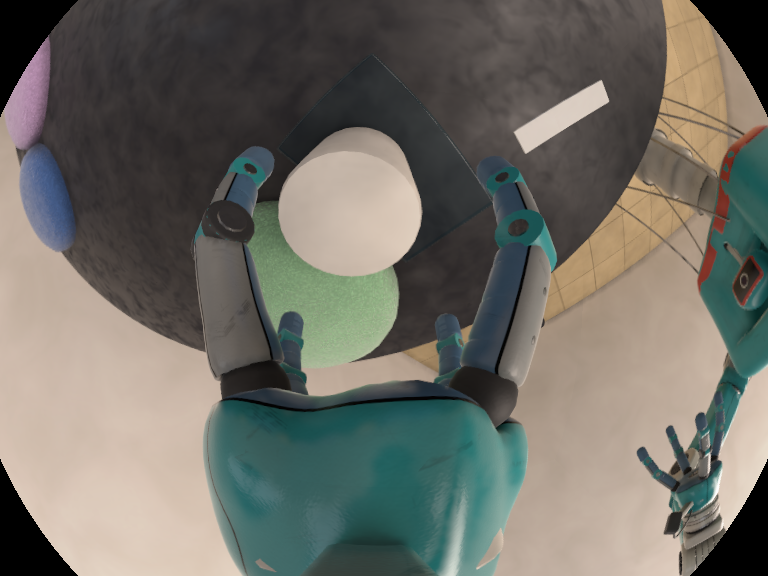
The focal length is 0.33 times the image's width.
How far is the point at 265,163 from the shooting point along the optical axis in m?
0.080

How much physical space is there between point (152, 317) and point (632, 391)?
2156 millimetres

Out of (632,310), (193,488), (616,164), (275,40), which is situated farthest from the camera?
(632,310)

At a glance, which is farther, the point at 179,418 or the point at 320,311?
the point at 179,418

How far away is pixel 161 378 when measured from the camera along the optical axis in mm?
575

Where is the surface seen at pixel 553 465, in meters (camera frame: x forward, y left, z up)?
(1.030, -1.035, -1.084)

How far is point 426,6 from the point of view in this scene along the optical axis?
0.117 metres

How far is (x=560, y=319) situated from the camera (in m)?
1.550

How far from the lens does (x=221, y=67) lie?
0.460 ft

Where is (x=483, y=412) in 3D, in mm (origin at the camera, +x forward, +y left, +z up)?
(36, -17, -21)

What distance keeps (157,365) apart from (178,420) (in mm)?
197

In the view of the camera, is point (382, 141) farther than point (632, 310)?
No

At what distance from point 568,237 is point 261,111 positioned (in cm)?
40.1

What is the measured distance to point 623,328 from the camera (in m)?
1.138

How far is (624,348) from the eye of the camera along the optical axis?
1075 mm

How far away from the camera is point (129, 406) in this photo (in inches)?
17.04

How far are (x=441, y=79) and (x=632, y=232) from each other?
181.5 cm

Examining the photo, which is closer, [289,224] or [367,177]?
[367,177]

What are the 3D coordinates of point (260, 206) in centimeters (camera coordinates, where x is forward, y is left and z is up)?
(24.3, 13.4, 8.9)

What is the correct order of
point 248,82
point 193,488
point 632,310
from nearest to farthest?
point 248,82
point 193,488
point 632,310

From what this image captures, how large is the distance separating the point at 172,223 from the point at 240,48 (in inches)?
9.49

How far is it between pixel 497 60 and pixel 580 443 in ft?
5.855

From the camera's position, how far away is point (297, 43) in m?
0.139
